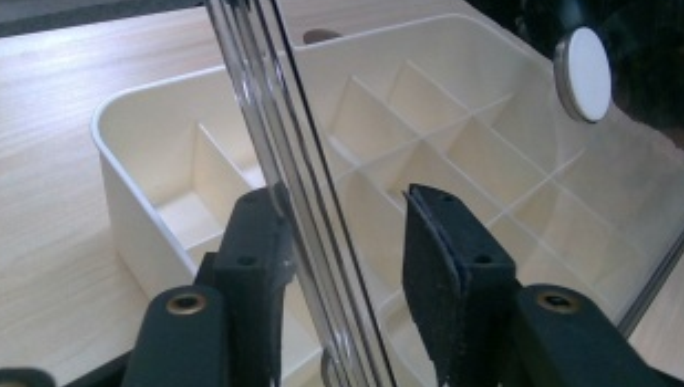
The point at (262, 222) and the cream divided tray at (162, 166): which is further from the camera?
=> The cream divided tray at (162, 166)
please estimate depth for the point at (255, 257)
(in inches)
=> Roughly 2.9 in
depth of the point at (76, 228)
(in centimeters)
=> Roughly 23.1 cm
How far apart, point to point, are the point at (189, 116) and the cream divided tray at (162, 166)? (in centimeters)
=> Roughly 3.0 cm
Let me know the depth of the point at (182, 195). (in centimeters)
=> Roughly 26.0 cm
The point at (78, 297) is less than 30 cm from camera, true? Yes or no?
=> Yes
